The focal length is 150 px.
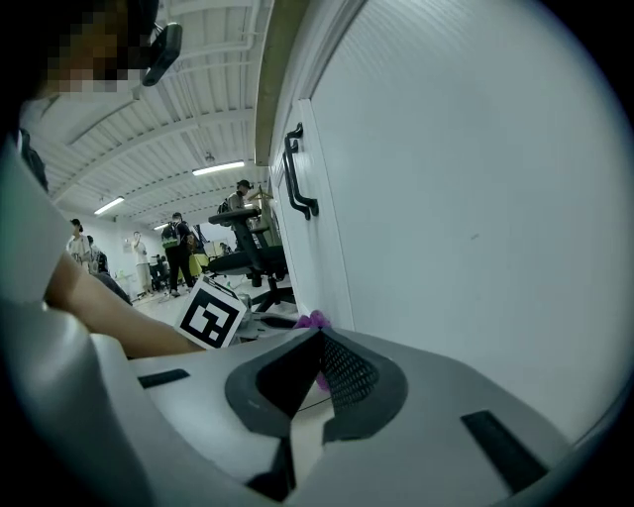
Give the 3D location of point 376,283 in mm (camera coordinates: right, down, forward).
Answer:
(43, 22, 111)

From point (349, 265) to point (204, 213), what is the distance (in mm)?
6454

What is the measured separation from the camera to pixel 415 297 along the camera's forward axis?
80 mm

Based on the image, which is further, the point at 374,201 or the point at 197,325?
the point at 197,325

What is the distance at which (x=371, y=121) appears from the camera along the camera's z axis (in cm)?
7.3

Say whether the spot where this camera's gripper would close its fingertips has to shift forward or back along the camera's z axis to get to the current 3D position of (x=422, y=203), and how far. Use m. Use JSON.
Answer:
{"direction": "back", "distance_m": 0.043}

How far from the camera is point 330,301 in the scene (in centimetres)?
20.9

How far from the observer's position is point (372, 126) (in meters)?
0.073

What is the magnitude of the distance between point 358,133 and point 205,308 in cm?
21.3

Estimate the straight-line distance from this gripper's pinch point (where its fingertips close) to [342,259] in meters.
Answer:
0.070

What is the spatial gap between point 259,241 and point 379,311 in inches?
48.68

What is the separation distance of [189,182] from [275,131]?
15.980 feet

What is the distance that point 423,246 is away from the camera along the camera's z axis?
69mm

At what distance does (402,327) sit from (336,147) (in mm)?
153

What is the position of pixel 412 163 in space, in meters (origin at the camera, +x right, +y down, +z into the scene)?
(0.045, -0.046, 0.061)

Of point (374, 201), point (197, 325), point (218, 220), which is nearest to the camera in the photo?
point (374, 201)

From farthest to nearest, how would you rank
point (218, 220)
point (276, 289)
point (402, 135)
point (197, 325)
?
point (276, 289), point (218, 220), point (197, 325), point (402, 135)

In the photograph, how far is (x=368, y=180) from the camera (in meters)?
0.093

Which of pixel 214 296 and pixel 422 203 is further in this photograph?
pixel 214 296

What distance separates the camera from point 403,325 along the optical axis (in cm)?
9.1

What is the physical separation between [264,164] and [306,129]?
1.400ft

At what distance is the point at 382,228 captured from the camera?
9.3 centimetres

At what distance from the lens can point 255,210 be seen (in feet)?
2.192

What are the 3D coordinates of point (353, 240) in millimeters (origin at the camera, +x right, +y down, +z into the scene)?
(27, -13, 128)

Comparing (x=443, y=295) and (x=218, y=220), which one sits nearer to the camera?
(x=443, y=295)

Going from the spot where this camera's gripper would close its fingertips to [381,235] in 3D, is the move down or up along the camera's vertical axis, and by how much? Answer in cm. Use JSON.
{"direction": "up", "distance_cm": 6.6}

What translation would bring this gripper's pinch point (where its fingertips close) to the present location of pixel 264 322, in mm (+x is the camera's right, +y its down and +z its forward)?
(-82, 53, 111)
